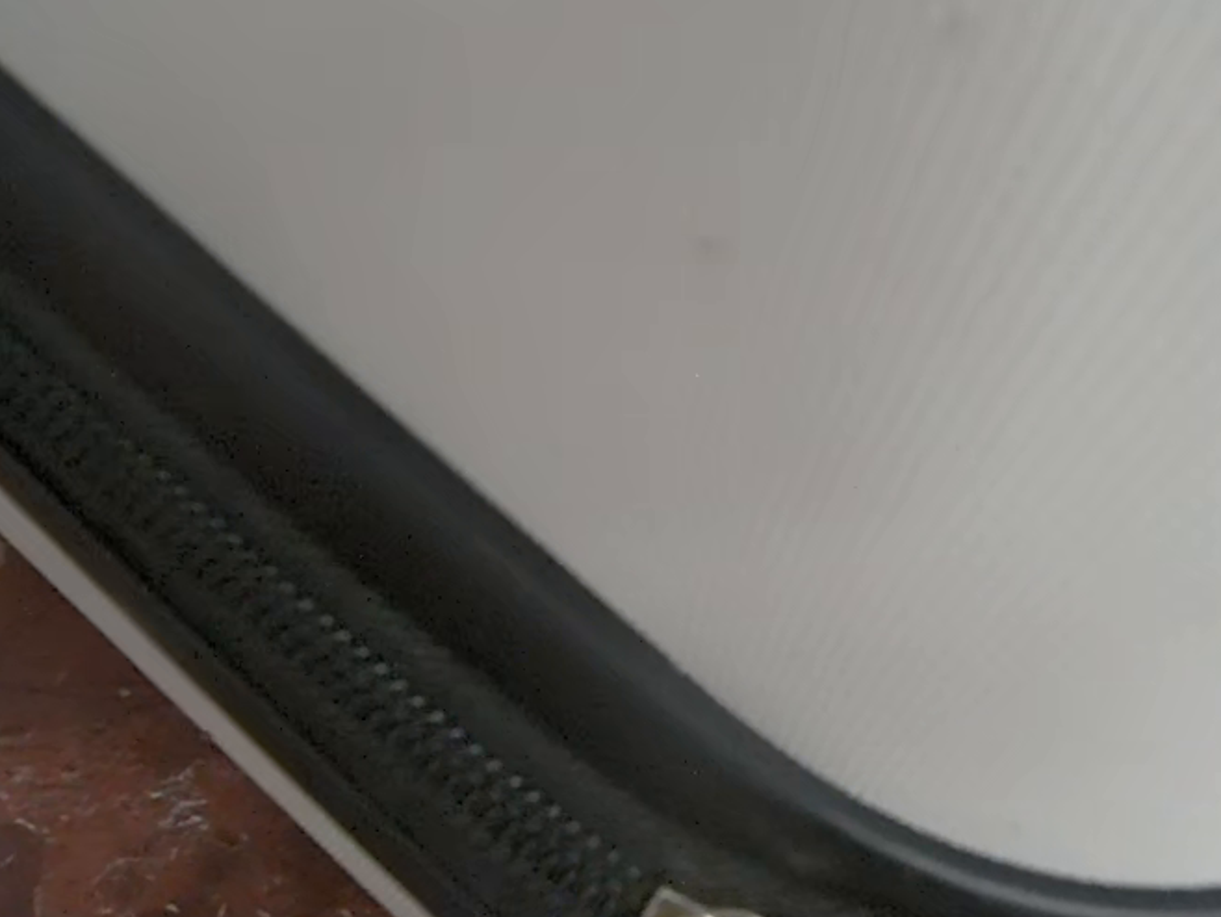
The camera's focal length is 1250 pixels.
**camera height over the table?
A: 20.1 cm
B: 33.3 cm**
A: 20.1 cm

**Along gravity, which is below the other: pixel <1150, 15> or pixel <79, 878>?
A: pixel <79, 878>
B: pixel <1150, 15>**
A: pixel <79, 878>

